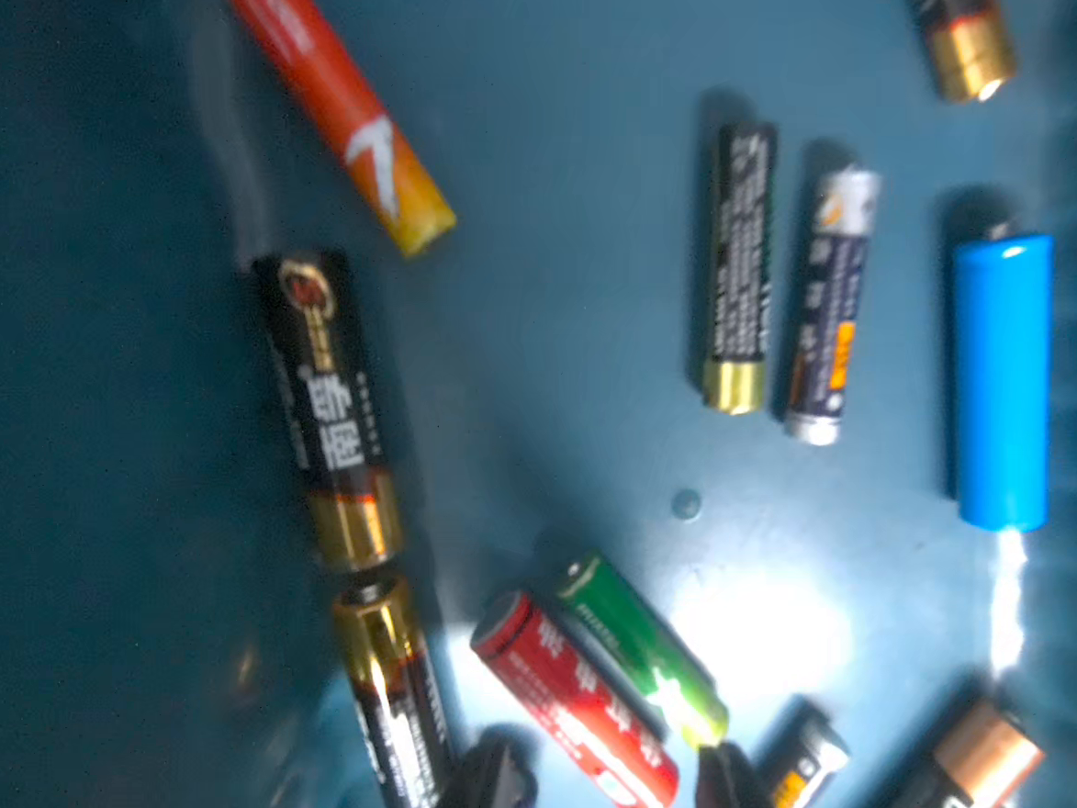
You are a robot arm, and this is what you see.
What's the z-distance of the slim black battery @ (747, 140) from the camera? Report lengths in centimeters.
9.7 centimeters from the camera.
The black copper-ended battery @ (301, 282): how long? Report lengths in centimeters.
Roughly 4.9 centimeters at its longest.
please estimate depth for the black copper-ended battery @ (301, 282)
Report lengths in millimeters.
It's roughly 95 millimeters from the lens.
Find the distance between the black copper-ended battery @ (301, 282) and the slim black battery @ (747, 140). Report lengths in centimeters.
Estimated: 7.2 centimeters.
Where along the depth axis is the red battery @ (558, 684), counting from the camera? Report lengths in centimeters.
Roughly 10.8 centimeters from the viewpoint.
